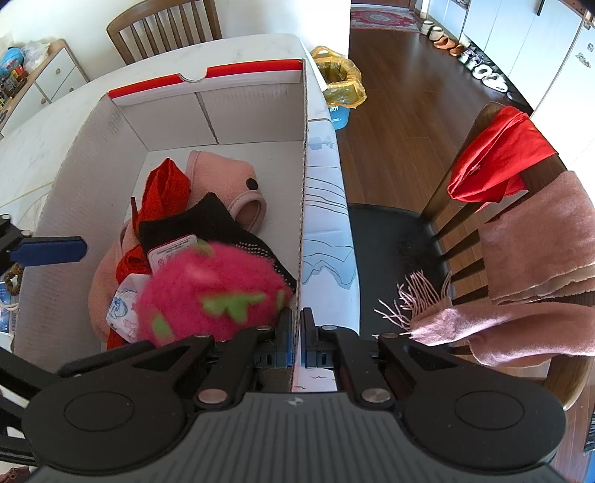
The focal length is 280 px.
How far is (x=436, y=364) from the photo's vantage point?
0.070 metres

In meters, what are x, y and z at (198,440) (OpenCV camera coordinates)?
(-0.021, 0.036, 0.044)

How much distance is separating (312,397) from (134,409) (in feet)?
0.139

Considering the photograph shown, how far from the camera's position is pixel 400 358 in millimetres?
72

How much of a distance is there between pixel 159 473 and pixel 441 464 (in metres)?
0.053

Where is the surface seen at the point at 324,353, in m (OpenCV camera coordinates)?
(0.008, 0.034, 0.094)

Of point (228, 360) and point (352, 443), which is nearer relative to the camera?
point (352, 443)

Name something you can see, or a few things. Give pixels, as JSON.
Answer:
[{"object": "wooden chair", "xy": [441, 190]}, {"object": "red cloth", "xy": [498, 156]}, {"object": "pink scarf", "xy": [539, 241]}]

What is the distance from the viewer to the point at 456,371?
0.061 m

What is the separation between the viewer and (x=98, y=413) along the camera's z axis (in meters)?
0.042

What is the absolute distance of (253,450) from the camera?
0.141 feet

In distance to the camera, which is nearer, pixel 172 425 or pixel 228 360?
pixel 172 425

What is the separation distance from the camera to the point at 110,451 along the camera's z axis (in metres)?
0.035

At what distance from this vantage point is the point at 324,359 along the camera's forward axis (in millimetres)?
95

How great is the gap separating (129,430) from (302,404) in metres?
0.040

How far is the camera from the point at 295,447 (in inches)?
1.73

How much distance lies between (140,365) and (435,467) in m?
0.080

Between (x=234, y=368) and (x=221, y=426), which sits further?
(x=234, y=368)
